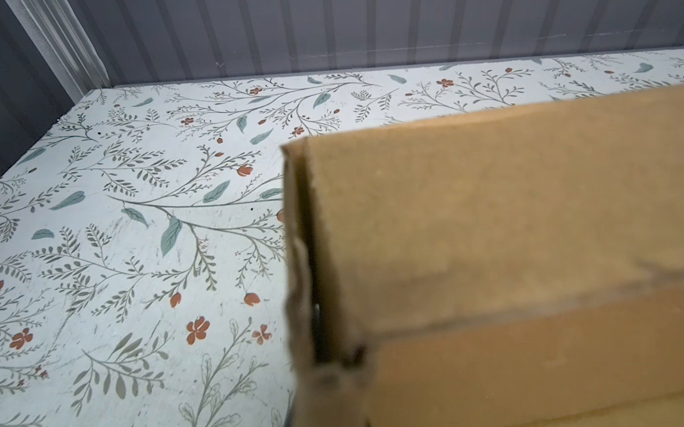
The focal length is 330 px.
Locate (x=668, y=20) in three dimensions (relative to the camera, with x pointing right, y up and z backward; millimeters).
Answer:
(408, 228, -422)

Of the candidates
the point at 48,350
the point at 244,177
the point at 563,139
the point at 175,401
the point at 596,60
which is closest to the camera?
the point at 563,139

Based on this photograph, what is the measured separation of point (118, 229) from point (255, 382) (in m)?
0.187

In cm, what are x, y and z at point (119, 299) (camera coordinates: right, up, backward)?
(-16.6, -5.9, -24.2)

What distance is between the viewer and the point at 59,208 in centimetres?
30.6

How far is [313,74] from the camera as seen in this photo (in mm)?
434

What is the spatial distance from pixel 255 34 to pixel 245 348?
398 mm

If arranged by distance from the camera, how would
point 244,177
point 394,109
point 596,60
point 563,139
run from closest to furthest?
point 563,139 → point 244,177 → point 394,109 → point 596,60

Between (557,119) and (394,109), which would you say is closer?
(557,119)

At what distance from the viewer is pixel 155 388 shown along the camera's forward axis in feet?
0.665

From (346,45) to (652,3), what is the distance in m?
0.375

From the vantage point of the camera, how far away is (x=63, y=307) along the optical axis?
240 millimetres

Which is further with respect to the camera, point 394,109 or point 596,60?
point 596,60

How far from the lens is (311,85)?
41.6cm

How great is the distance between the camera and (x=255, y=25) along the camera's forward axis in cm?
43.9

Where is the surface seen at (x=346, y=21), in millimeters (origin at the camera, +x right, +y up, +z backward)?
(6, 243, -432)

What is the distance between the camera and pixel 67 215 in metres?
0.301

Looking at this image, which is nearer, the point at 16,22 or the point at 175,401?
the point at 175,401

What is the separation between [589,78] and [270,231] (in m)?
0.384

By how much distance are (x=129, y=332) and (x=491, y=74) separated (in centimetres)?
43.6

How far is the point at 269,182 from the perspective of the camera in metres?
0.310

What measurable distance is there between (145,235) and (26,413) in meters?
0.127

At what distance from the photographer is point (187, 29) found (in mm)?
444
